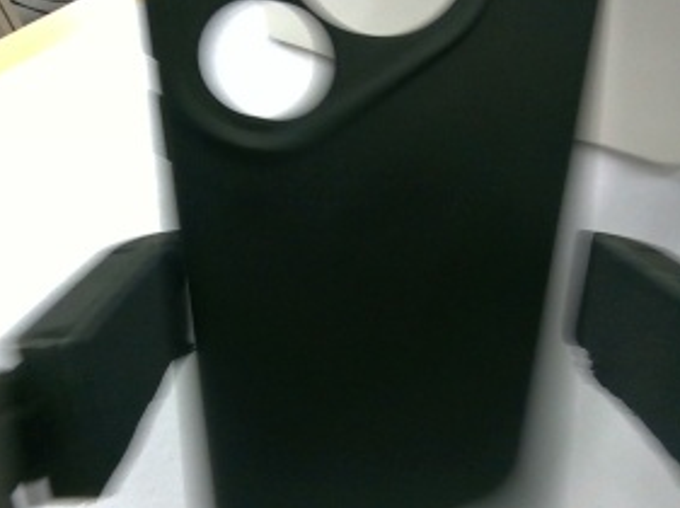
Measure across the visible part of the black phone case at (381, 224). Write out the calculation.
Physical size ≈ 6.4 cm
Edge pixels: (182, 224), (555, 224)
Apparent size = 555 − 182 = 373 px
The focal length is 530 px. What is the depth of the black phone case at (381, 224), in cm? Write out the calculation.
Depth = focal length × physical size ÷ apparent size = 530 × 6.4 ÷ 373 = 9.1 cm
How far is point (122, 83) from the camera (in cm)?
33.2
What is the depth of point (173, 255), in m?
0.092
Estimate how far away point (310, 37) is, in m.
0.324
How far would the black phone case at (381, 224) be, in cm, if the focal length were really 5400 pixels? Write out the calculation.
Depth = focal length × physical size ÷ apparent size = 5400 × 6.4 ÷ 373 = 92.7 cm
